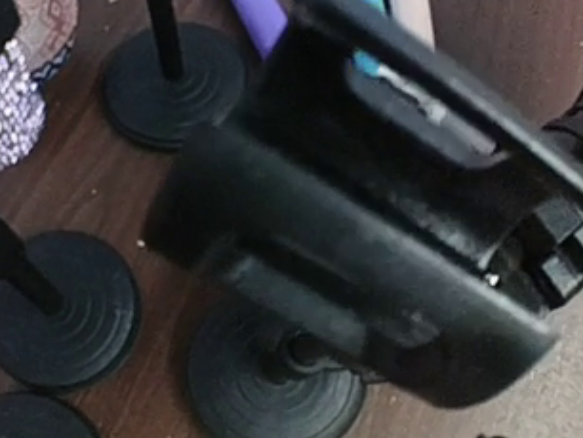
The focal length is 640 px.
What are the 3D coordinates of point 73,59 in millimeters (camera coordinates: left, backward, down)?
(175, -483, -126)

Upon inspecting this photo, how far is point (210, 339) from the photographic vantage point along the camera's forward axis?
39.1cm

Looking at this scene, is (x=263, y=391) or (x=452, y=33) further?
(x=452, y=33)

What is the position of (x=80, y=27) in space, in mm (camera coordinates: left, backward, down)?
(175, -498, -158)

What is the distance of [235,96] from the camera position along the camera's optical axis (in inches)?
17.93

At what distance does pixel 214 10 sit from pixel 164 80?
9.1 cm

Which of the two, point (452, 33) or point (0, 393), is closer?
point (0, 393)

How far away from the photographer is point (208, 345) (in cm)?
38.9

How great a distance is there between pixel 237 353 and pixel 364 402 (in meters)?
0.086

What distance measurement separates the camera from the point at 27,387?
38.2 centimetres

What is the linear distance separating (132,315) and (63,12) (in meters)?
0.244

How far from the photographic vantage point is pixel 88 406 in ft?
1.253

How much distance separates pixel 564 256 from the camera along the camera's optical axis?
229 mm

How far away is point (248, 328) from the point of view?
1.292 feet

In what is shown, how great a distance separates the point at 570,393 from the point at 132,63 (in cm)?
39.3

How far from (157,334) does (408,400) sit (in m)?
0.165

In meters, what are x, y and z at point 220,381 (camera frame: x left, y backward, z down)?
(0.042, -0.379, 0.099)

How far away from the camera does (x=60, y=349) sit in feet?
1.235

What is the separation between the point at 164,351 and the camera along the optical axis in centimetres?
39.9

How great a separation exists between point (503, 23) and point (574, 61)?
0.230 feet
